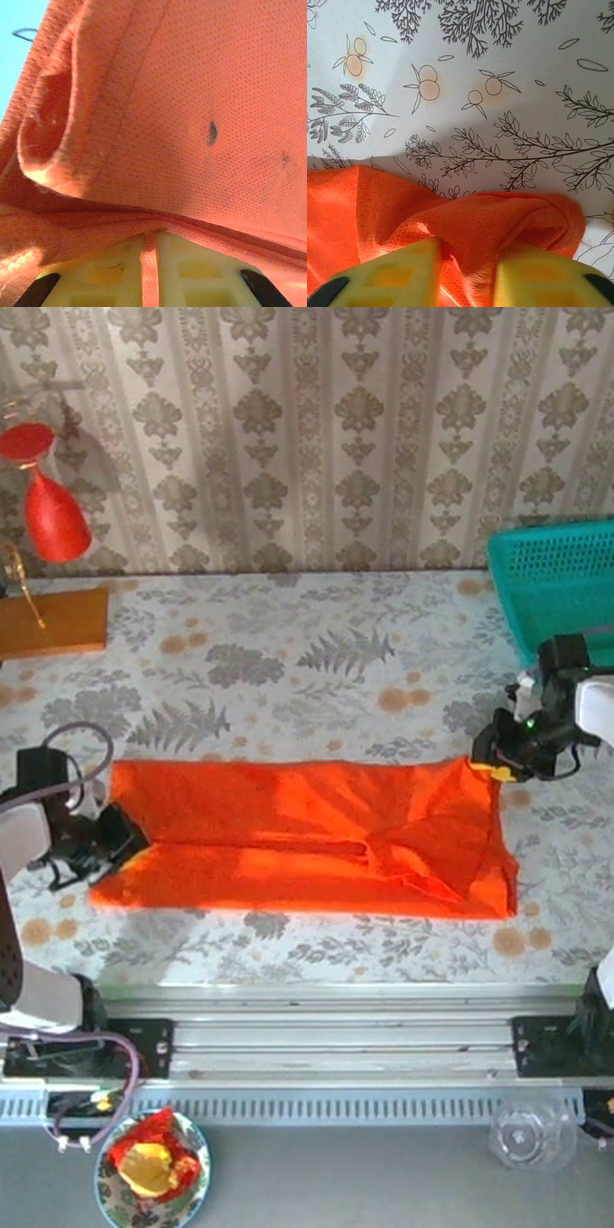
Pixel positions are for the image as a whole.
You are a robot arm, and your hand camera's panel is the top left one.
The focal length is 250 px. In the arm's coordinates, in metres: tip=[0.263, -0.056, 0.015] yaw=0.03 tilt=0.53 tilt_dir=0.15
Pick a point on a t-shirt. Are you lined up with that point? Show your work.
T-shirt: pixel (207, 115)
Going straight down, the gripper lands at: (150, 245)
Error right in the image ≈ 0.018 m
Error up in the image ≈ 0.048 m
Image right, in the arm's axes = (cos(yaw), sin(yaw)) = (cos(0.03), sin(0.03)) = (1.000, 0.030)
Image up, in the arm's axes = (-sin(yaw), cos(yaw)) = (-0.030, 1.000)
Move = error right × image right + error up × image up = 0.018 × (1.000, 0.030) + 0.048 × (-0.030, 1.000) = (0.017, 0.049) m
Target = tip + move = (0.263, -0.056) + (0.017, 0.049) = (0.280, -0.007) m
Length of the move = √(0.017² + 0.049²) = 0.052 m
Lined up (within 0.02 m)? 0.052 ≥ 0.02, so no
